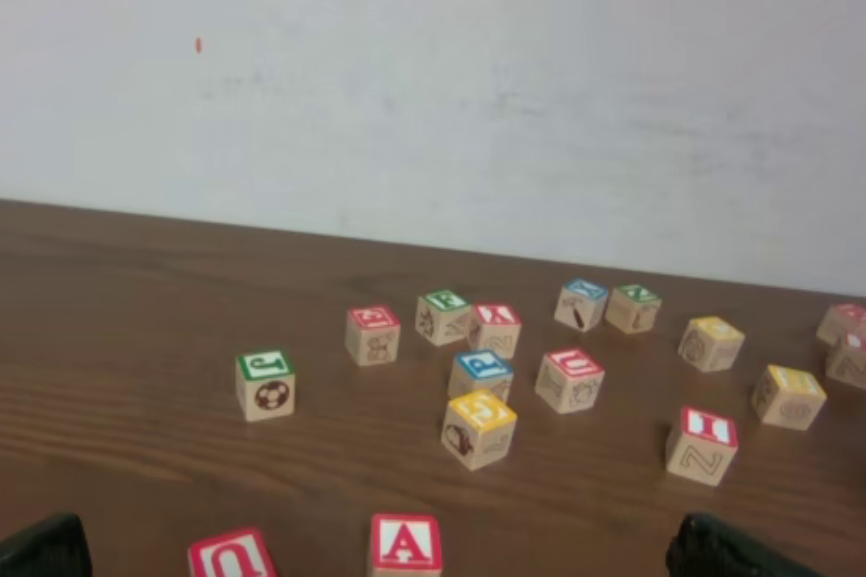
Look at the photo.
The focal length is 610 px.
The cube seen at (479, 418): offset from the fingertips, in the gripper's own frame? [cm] It's 6 centimeters to the right, 12 centimeters down and 22 centimeters forward in the gripper's frame.
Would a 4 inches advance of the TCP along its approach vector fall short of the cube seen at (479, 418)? Yes
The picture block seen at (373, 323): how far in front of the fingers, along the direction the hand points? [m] Approximately 0.31 meters.
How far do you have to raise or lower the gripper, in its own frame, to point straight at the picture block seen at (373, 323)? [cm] Shift 11 centimeters down.
